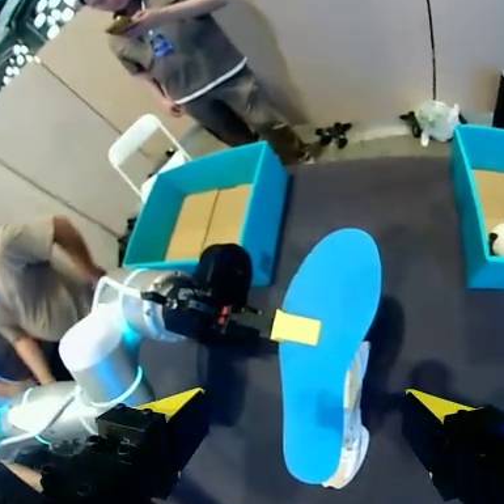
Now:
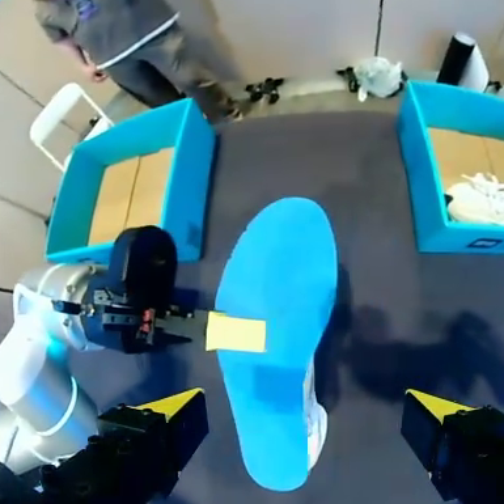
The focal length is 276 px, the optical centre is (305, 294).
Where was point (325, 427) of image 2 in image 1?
[365, 447]
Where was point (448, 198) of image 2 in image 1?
[493, 235]
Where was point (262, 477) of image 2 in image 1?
[296, 464]
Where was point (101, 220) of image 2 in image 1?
[178, 242]
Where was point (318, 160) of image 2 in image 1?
[379, 202]
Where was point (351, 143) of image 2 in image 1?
[408, 187]
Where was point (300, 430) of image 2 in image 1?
[336, 416]
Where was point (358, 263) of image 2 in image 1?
[410, 297]
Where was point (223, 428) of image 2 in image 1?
[269, 439]
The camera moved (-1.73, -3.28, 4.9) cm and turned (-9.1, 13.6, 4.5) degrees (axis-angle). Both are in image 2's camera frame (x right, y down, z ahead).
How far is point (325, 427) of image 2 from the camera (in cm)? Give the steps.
Same point in image 1: (365, 447)
Lens distortion: too large to triangulate
Estimated depth ≈ 43.7 cm
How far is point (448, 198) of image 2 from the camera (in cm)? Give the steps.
Same point in image 1: (493, 235)
Lens distortion: too large to triangulate
Estimated depth ≈ 41.3 cm
